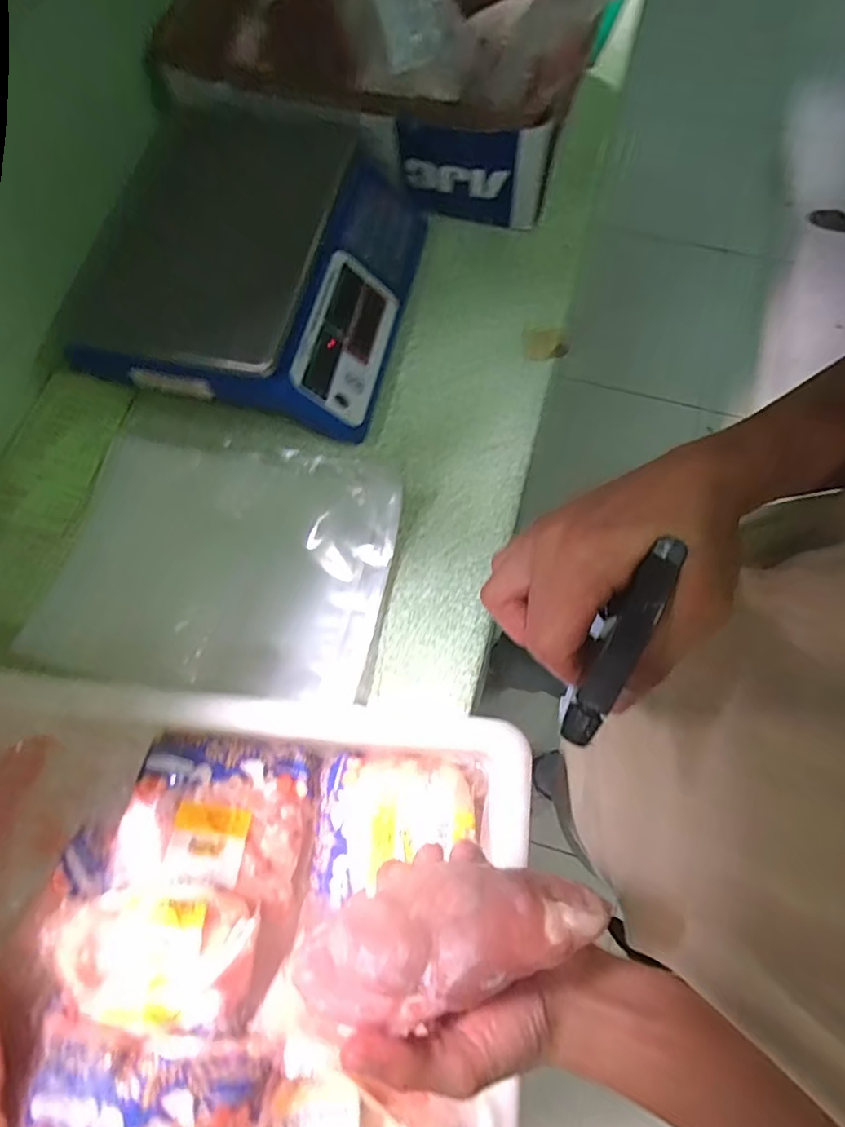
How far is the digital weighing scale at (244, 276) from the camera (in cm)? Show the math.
Endpoints: (107, 219), (408, 299)
Actual span ~ 36.1 cm
Apparent span = sqrt((408 - 107)**2 + (299 - 219)**2) = 311 px
Focal length ~ 580 px
Depth = focal length * actual span / apparent span = 580 * 36.1 / 311 = 67.3 cm
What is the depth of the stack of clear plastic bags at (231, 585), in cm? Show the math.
Endpoints: (68, 553), (384, 598)
Actual span ~ 33.2 cm
Apparent span = sqrt((384 - 68)**2 + (598 - 553)**2) = 319 px
Depth = focal length * actual span / apparent span = 580 * 33.2 / 319 = 60.4 cm
